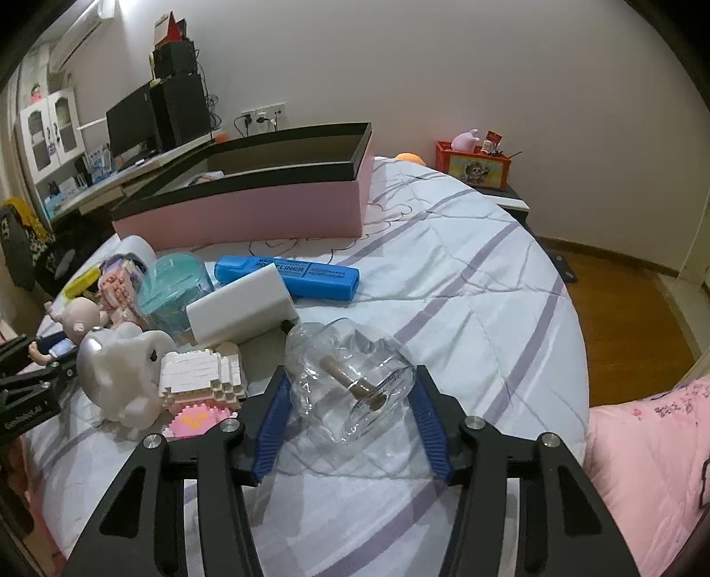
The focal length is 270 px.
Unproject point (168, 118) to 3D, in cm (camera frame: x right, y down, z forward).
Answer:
(-80.9, -83.3, 81.0)

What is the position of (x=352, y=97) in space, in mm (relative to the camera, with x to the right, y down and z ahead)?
(13, -966, 1010)

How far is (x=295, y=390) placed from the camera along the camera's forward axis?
108mm

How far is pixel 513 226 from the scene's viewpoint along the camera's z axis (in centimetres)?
20.6

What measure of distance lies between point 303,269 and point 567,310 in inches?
6.79

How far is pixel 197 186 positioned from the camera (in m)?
0.186

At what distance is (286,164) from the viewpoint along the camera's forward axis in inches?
14.60

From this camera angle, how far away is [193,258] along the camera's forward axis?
6.23 inches

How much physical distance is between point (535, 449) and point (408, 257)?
0.142 metres

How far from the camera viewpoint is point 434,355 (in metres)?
0.123

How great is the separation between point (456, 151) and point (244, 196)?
3.550ft

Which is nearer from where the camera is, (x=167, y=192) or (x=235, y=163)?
(x=167, y=192)

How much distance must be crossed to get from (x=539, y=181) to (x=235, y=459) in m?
1.663

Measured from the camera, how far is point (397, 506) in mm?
77

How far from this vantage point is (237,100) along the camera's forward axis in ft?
3.392

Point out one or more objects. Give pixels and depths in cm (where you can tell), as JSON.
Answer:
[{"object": "clear glass jar", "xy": [350, 377]}, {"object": "bedspread", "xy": [466, 289], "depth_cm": 15.3}]

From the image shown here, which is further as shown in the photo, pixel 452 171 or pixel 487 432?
pixel 452 171

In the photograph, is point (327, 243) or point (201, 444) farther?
point (327, 243)
